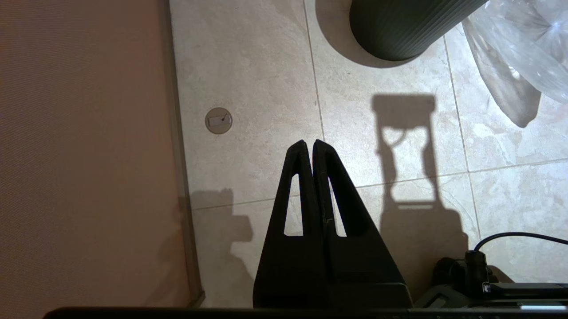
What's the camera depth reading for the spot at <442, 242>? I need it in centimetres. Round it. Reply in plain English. The distance from the camera to the spot at <442, 242> is 62 centimetres.
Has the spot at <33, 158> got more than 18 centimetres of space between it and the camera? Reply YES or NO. YES
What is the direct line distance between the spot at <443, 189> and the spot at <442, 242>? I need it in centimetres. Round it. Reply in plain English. The spot at <443, 189> and the spot at <442, 242> sit about 11 centimetres from each other.
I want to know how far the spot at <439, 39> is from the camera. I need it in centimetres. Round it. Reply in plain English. Measured from the camera, the spot at <439, 39> is 65 centimetres away.
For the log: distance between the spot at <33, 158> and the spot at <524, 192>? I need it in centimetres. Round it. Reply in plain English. In the real scene, the spot at <33, 158> and the spot at <524, 192> are separated by 84 centimetres, point to point.
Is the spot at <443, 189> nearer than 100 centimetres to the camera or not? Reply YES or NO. YES
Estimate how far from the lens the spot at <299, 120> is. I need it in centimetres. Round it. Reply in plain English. From the lens, the spot at <299, 120> is about 63 centimetres away.
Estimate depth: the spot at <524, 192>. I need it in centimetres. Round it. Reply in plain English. The camera is separated from the spot at <524, 192> by 63 centimetres.
